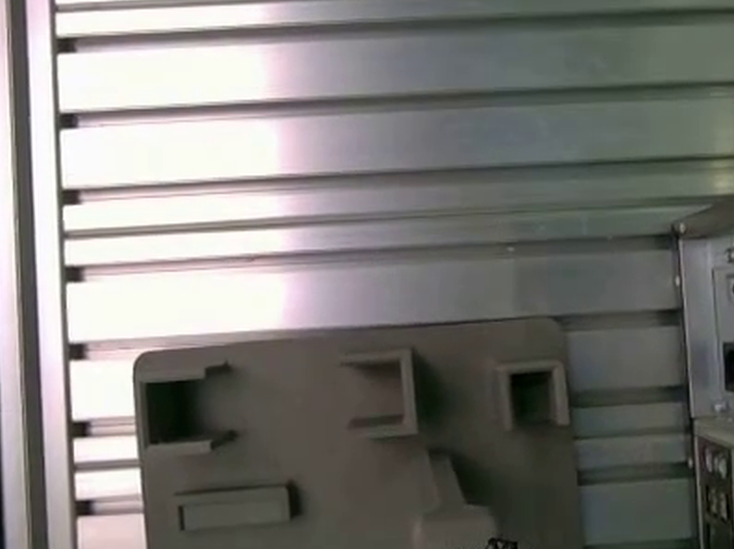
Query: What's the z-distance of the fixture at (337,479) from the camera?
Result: The depth is 37cm.
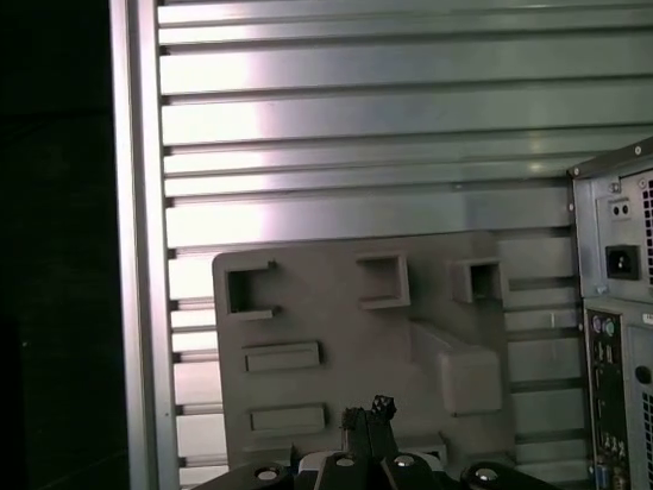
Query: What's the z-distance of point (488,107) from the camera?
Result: The depth is 37cm.
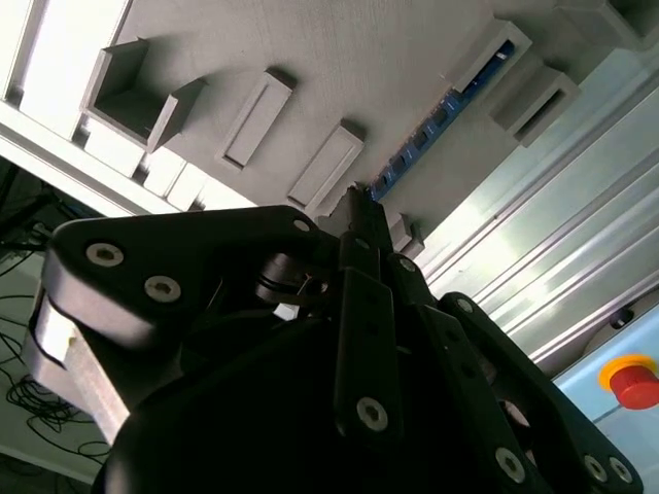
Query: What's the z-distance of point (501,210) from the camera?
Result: The depth is 26cm.
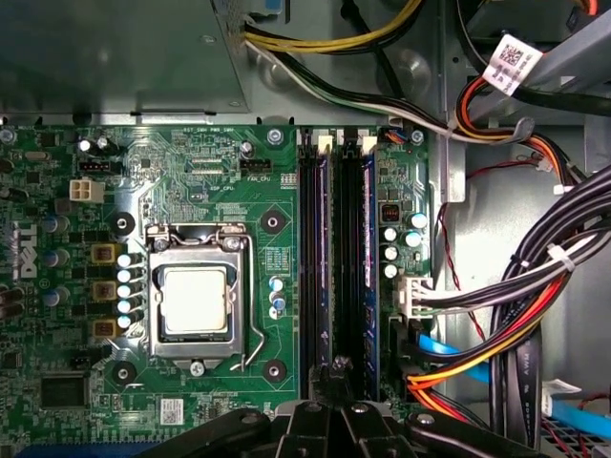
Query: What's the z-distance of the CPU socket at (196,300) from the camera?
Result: The depth is 18cm.
